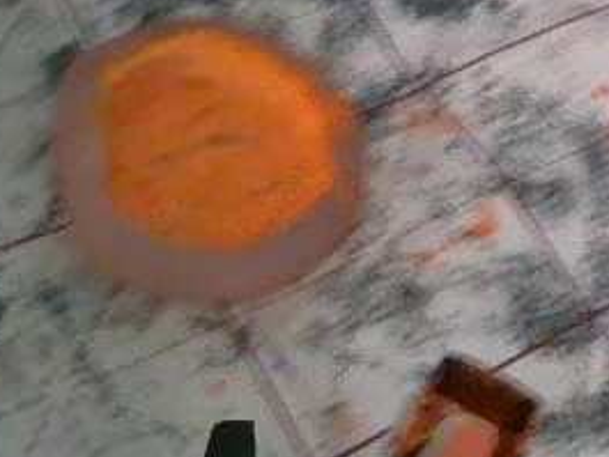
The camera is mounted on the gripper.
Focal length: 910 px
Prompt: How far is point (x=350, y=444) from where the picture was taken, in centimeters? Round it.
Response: 25 cm

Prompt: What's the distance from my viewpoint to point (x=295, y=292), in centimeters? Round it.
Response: 27 cm

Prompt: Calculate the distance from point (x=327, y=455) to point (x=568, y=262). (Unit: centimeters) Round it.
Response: 10 cm

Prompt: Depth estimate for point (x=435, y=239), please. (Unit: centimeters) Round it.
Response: 28 cm

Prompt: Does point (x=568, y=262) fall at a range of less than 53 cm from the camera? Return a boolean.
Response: true

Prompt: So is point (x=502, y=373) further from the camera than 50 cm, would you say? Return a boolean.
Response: false

